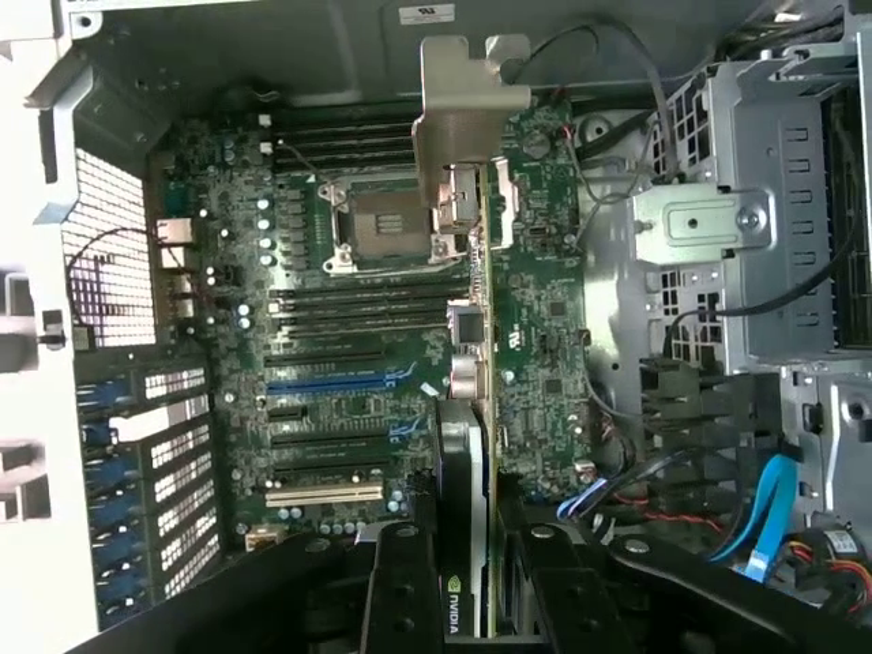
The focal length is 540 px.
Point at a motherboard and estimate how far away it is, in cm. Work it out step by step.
Pixel: (324, 279)
Edge pixels: (196, 337), (582, 302)
Apparent size = √((582 - 196)² + (337 - 302)²) = 388 px
Actual size ≈ 29.2 cm
Depth = focal length · actual size / apparent size = 540 · 29.2 / 388 = 40.6 cm
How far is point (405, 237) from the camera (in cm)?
40.2
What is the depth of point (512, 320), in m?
0.408
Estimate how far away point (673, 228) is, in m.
0.327
